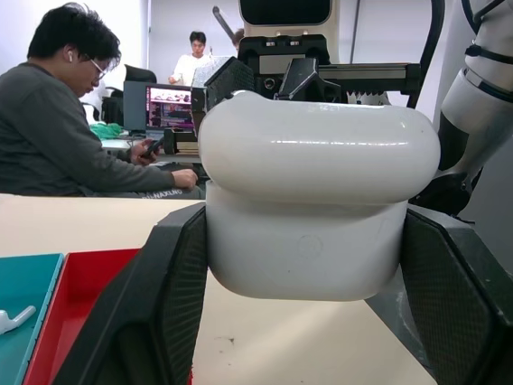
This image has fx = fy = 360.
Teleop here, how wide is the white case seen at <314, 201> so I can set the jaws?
Roughly 5.0 cm
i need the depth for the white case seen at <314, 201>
Roughly 8.1 cm
